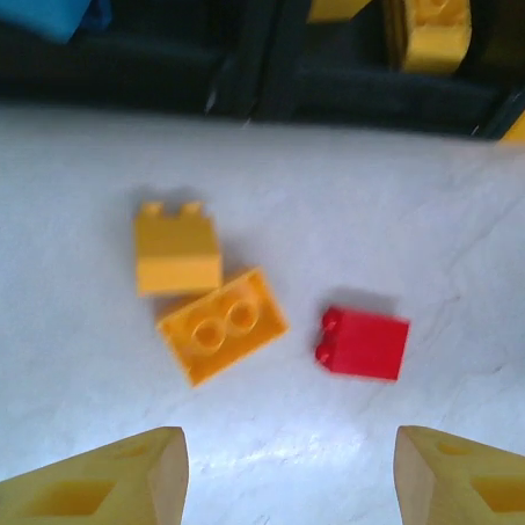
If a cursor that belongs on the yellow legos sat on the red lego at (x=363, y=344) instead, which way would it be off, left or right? Right.
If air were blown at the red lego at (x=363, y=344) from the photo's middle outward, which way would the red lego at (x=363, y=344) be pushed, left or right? Right.
